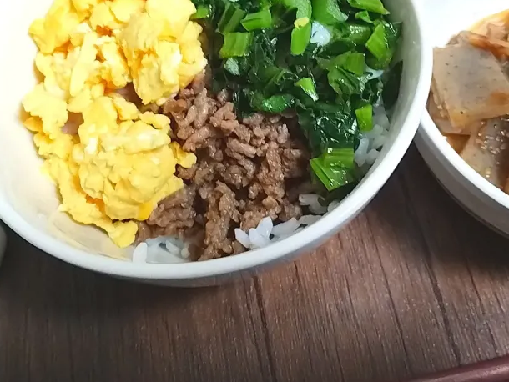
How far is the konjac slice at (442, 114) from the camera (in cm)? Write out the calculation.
Edges: (431, 83), (478, 126)
Actual span: about 2.5 cm
Span in pixels = sqrt((478 - 431)^2 + (126 - 83)^2) = 64 px
Focal length: about 660 px
Depth = focal length * actual span / span in pixels = 660 * 2.5 / 64 = 25.8 cm
